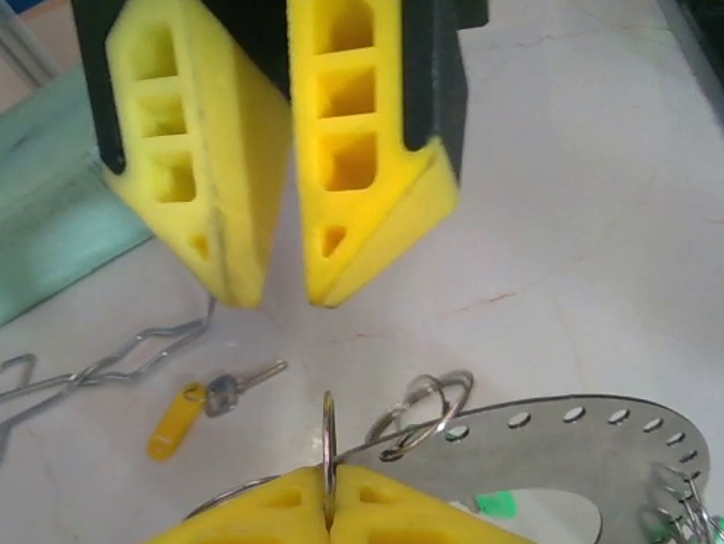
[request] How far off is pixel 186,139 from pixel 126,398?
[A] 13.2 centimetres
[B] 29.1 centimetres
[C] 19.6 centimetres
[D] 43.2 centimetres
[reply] B
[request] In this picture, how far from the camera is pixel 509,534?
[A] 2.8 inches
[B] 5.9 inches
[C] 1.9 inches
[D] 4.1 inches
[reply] A
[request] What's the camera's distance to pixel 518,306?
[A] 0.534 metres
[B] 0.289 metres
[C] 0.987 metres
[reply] B
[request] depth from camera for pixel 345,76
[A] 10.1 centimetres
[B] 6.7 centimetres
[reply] A
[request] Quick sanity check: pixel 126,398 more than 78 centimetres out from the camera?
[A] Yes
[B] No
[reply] B
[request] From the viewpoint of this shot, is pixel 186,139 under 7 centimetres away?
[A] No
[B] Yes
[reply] A
